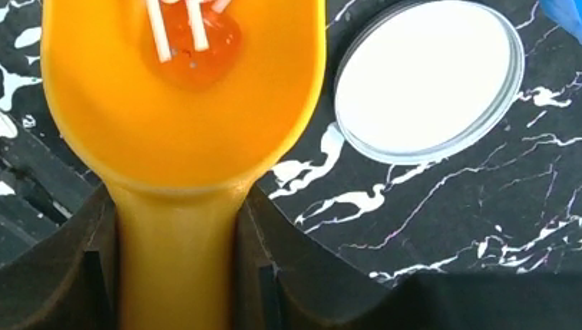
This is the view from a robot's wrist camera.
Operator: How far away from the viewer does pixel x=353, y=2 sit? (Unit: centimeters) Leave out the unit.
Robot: 27
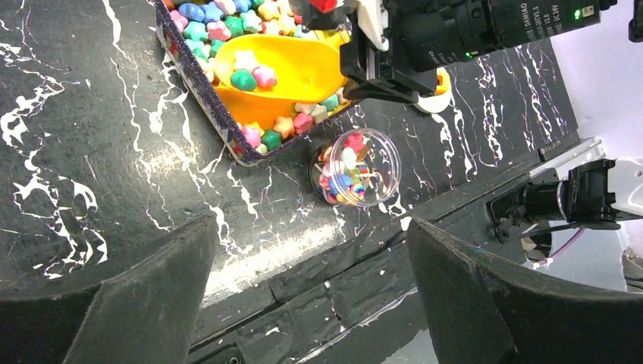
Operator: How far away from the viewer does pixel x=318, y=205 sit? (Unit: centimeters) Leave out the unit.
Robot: 38
